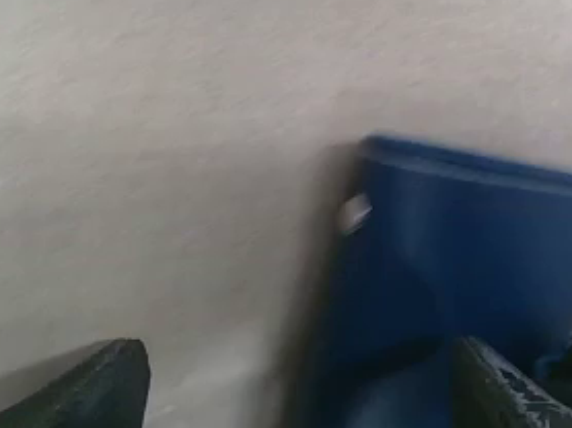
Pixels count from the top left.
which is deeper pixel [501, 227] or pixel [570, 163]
Pixel [570, 163]
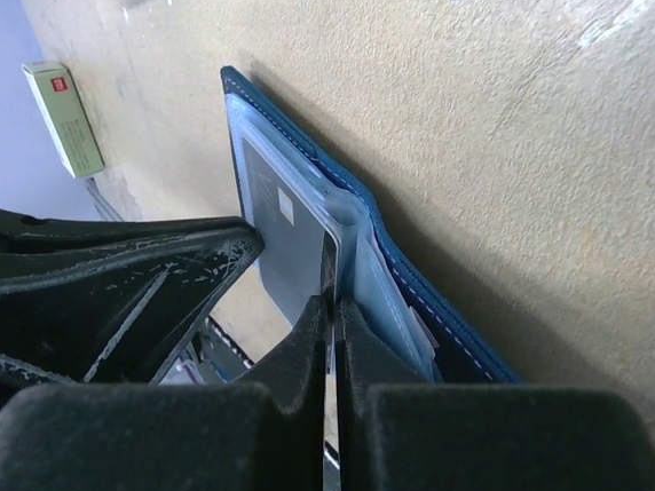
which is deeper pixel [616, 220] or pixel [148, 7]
Pixel [148, 7]
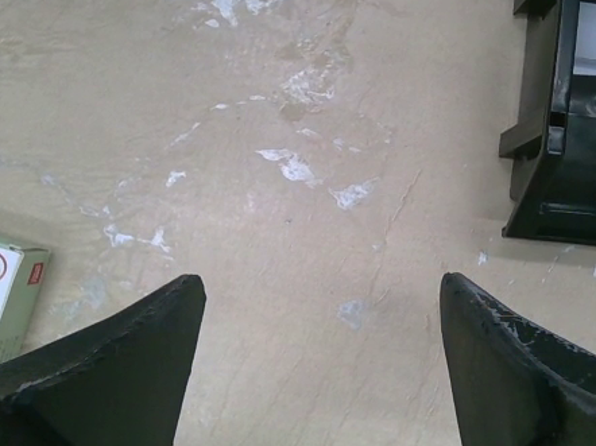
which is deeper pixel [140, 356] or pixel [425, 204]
Pixel [425, 204]
